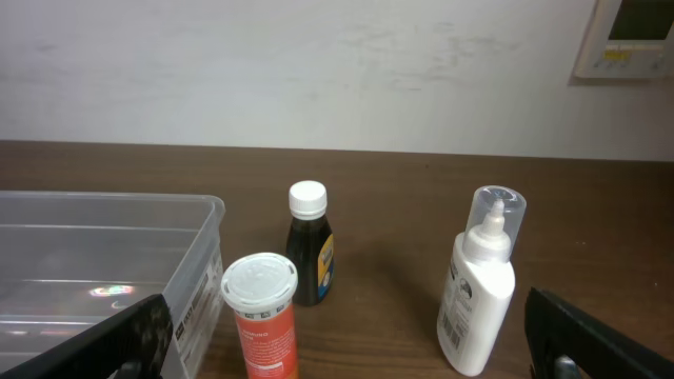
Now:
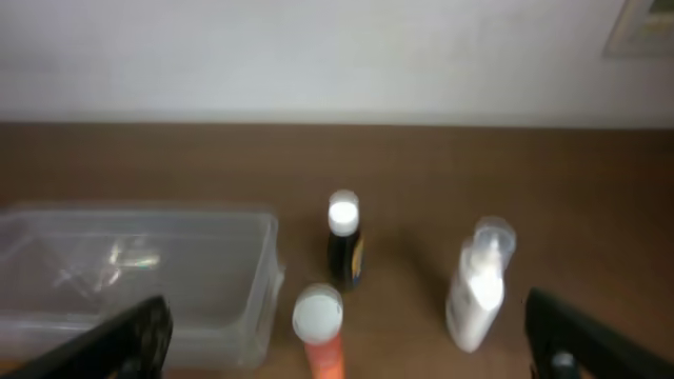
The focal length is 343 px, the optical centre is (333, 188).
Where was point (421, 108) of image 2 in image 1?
[397, 134]
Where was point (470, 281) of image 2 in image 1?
[470, 264]
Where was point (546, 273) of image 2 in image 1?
[551, 288]
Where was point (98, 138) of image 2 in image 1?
[36, 153]
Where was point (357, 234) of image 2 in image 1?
[324, 223]
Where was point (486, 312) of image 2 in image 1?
[496, 300]
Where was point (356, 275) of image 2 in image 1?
[323, 283]
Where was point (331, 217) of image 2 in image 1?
[292, 195]
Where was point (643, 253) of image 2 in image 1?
[655, 268]
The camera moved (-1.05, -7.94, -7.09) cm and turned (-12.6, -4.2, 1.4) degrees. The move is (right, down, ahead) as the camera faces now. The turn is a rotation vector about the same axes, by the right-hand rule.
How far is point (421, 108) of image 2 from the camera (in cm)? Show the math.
Same point in image 1: (397, 134)
Lens distortion: small
Corrected for the turn = (397, 134) rotated by (12.6, 4.2, -1.4) degrees = (426, 49)
Parallax in y = 49 - 108 = -59 px
Pixels from centre = 49 - 188 = -139 px
Depth = (focal length × move down - pixels from centre × move ahead) / parallax = (343 × (-7.94) - (-139) × (-7.09)) / (-59) = (-2723.42 - 985.51) / (-59) = -3708.93 / (-59) = 62.9 cm
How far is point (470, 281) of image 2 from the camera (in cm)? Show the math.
Same point in image 1: (470, 264)
Lens distortion: small
Corrected for the turn = (470, 264) rotated by (12.6, 4.2, -1.4) degrees = (497, 185)
Parallax in y = 185 - 281 = -96 px
Pixels from centre = 185 - 188 = -3 px
Depth = (focal length × move down - pixels from centre × move ahead) / parallax = (343 × (-7.94) - (-3) × (-7.09)) / (-96) = (-2723.42 - 21.27) / (-96) = -2744.69 / (-96) = 28.6 cm
